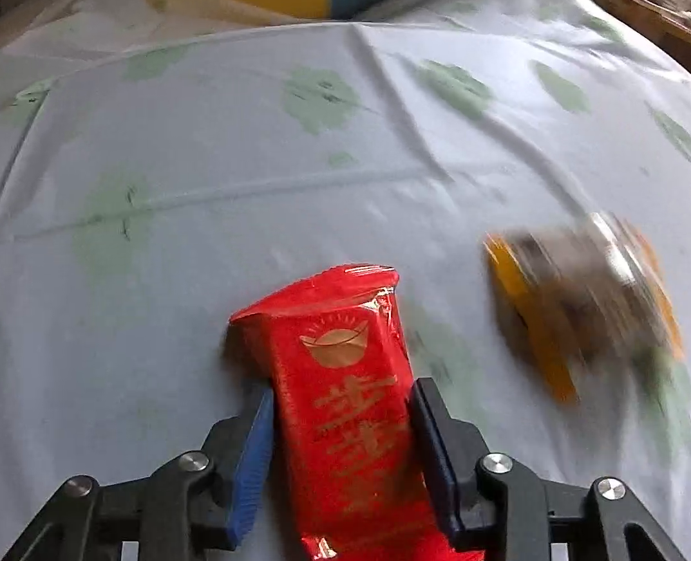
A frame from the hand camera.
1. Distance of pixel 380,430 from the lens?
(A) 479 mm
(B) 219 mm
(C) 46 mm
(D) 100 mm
(D)
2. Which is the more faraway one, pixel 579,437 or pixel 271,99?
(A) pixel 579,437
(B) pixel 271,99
(B)
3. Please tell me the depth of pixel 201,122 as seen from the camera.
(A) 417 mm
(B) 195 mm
(B)
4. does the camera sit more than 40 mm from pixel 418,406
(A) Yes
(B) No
(A)
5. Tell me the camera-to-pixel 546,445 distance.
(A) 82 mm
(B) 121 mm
(B)
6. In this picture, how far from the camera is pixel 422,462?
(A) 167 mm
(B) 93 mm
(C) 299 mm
(B)
